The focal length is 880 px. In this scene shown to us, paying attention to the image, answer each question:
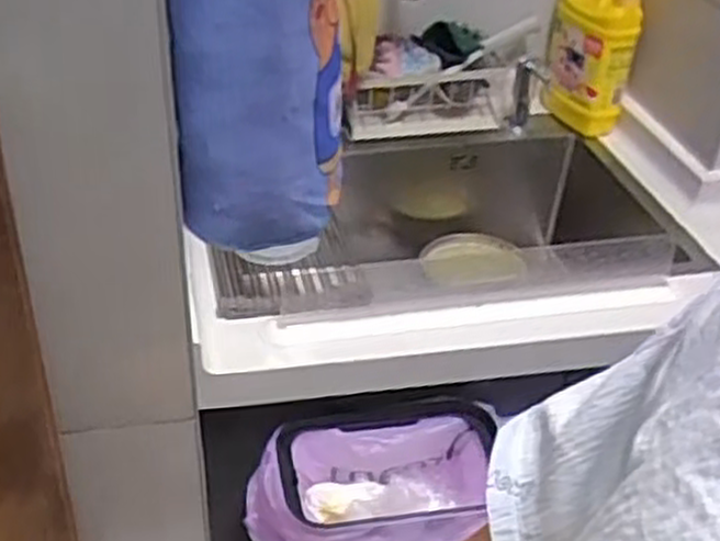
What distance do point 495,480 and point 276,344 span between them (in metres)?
0.520

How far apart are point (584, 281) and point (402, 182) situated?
0.401m

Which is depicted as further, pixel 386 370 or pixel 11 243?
pixel 386 370

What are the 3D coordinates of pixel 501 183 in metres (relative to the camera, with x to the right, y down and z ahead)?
(0.212, -0.130, 1.392)

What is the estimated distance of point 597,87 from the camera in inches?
50.34

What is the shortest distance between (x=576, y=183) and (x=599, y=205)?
4.9 centimetres

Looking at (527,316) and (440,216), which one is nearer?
(527,316)

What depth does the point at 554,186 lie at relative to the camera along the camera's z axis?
4.595 ft

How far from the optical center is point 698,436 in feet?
0.839

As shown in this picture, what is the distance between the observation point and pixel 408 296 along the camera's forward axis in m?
1.002

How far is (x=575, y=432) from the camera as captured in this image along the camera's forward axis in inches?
15.89

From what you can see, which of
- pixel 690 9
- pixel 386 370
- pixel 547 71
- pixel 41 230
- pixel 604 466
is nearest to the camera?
pixel 604 466

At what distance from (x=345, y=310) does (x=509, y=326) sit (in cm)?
18.1

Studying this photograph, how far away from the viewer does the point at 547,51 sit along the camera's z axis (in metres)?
1.341

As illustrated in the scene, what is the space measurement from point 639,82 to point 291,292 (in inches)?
23.88

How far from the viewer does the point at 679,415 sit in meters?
0.288

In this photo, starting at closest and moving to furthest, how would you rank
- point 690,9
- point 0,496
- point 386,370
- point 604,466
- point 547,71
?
point 604,466, point 0,496, point 386,370, point 690,9, point 547,71

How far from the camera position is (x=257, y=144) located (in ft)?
1.631

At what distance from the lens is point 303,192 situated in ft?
1.742

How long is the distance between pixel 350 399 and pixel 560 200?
1.803 ft

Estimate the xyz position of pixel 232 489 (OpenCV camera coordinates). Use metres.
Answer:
(-0.155, 0.267, 1.047)

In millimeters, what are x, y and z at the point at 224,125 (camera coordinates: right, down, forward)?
(-77, -81, 497)

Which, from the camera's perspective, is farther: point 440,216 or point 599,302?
point 440,216
